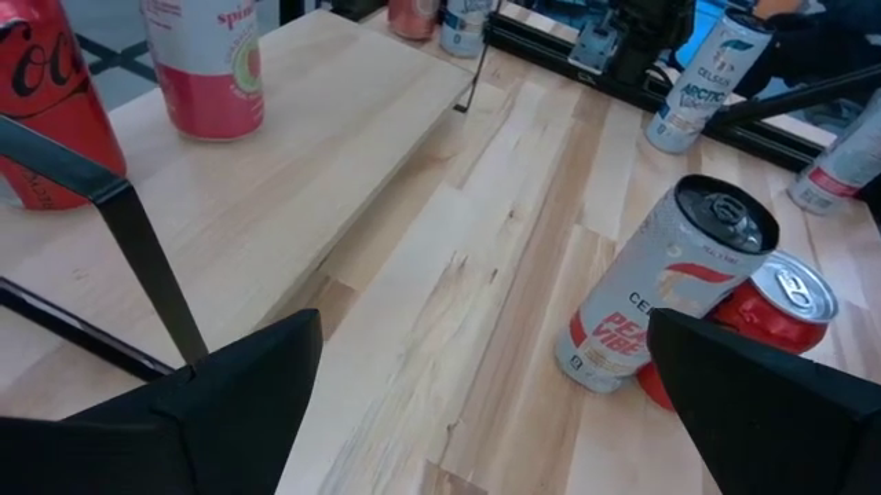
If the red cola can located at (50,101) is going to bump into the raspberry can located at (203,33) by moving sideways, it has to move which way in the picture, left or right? right
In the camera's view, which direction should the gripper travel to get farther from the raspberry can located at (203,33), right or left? right
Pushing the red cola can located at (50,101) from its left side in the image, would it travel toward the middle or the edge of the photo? the middle
